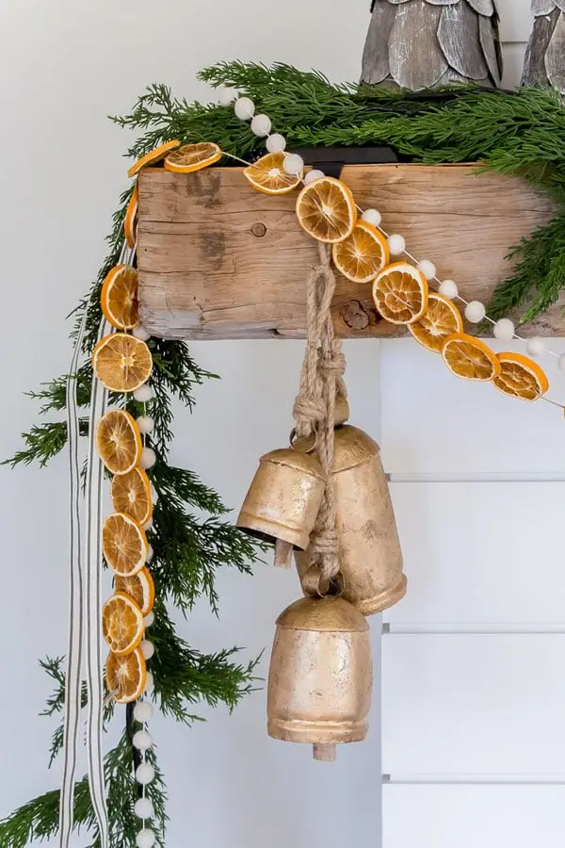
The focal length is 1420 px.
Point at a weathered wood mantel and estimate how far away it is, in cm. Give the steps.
Pixel: (273, 259)
Edge pixels: (141, 263), (548, 218)
Size in the image = √((548 - 141)² + (263 - 218)²) = 409 px
True size ≈ 41.3 cm
Depth = focal length · true size / size in the image = 1420 · 41.3 / 409 = 143.4 cm
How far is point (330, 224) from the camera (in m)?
1.39
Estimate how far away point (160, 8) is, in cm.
197.7
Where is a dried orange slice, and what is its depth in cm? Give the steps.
Pixel: (121, 624)
Edge pixels: (119, 592), (125, 653)
Size in the image = √((125 - 119)² + (653 - 592)²) = 61 px
True size ≈ 6.4 cm
Depth = focal length · true size / size in the image = 1420 · 6.4 / 61 = 149.0 cm
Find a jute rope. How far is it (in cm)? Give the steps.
Pixel: (321, 400)
Edge pixels: (318, 242), (327, 578)
Size in the image = √((327 - 318)² + (578 - 242)²) = 336 px
True size ≈ 32.3 cm
Depth = focal length · true size / size in the image = 1420 · 32.3 / 336 = 136.5 cm
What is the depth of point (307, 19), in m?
1.96
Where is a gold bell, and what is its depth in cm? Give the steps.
Pixel: (363, 524)
Edge pixels: (347, 424), (376, 611)
Size in the image = √((376 - 347)² + (611 - 424)²) = 189 px
True size ≈ 18.6 cm
Depth = focal length · true size / size in the image = 1420 · 18.6 / 189 = 139.7 cm
